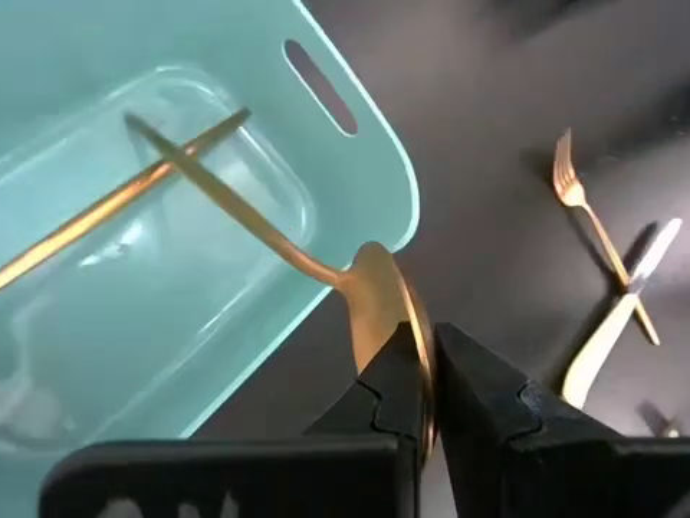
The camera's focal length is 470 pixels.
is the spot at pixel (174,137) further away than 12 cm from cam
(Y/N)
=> Y
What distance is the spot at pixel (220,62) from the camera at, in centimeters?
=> 22.8 cm
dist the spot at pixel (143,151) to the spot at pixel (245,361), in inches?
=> 4.4 in
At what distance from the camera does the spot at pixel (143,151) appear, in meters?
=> 0.224 m
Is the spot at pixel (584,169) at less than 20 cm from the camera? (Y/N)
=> N
